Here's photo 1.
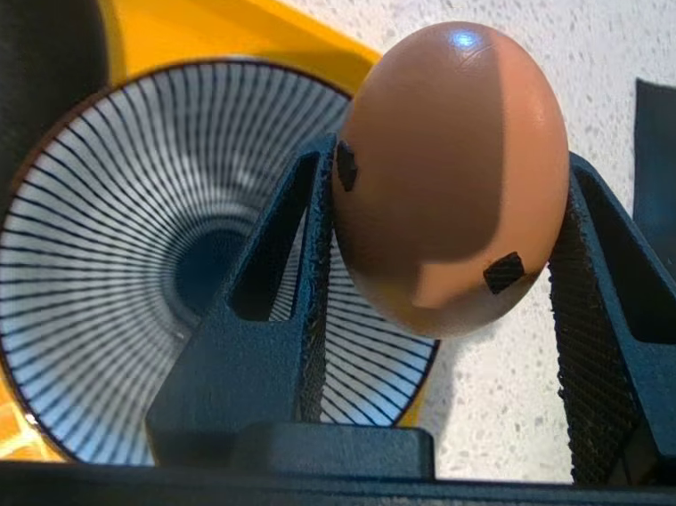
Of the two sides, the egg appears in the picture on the right.
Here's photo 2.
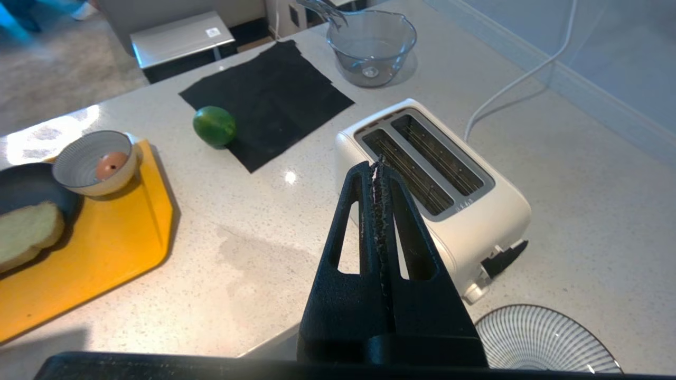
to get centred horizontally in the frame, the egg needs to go right.
